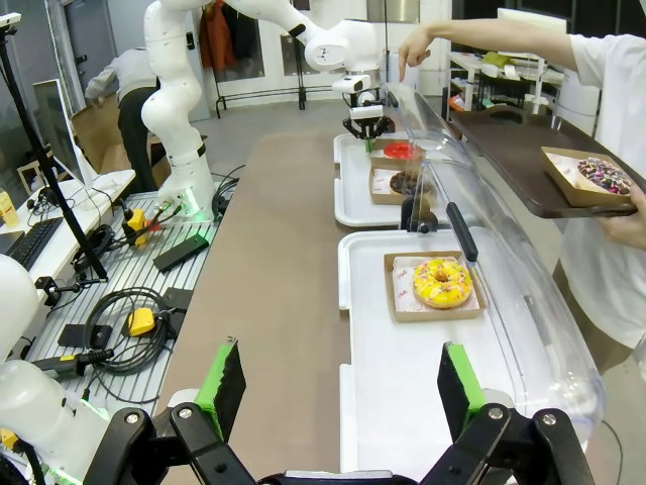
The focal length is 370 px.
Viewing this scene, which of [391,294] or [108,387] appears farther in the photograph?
[108,387]

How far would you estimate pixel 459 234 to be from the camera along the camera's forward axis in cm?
36.4

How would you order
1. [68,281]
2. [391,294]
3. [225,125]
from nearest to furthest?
1. [391,294]
2. [68,281]
3. [225,125]

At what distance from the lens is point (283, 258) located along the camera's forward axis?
664 millimetres

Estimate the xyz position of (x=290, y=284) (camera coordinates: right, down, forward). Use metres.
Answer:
(-0.057, 0.055, 0.610)

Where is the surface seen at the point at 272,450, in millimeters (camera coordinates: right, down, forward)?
(-63, 238, 392)

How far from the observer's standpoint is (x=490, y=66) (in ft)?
8.237

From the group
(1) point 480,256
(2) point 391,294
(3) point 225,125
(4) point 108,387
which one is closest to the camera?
(1) point 480,256

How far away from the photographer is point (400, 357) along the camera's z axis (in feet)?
1.560

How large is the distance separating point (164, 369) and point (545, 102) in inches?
130.93

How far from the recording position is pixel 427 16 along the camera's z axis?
3.518 m

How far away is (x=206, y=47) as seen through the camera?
3639 millimetres

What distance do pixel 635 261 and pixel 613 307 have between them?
0.387ft

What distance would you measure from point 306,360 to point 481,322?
10.35 inches

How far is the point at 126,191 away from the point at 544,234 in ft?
7.406

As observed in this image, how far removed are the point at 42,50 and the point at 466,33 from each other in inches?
182.30

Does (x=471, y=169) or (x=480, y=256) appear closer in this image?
(x=480, y=256)

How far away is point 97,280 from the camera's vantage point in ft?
2.552

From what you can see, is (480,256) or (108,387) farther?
(108,387)

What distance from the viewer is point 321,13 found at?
353.4 cm

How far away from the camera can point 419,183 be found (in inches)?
24.47

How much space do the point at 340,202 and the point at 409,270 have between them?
23.0cm

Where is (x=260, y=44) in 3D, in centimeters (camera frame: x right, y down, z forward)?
(-73.7, -239.6, 374.1)
